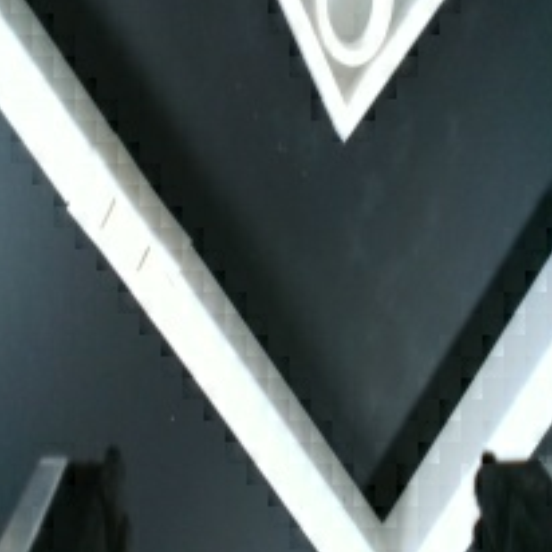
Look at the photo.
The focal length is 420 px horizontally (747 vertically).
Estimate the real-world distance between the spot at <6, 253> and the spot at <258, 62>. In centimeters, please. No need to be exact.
15cm
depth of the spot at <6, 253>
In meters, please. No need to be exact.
0.23m
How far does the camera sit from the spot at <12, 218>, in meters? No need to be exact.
0.23m
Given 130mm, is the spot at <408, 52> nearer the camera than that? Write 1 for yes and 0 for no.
0
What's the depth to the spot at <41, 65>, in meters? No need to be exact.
0.19m
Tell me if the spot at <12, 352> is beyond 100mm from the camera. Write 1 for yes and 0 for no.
1
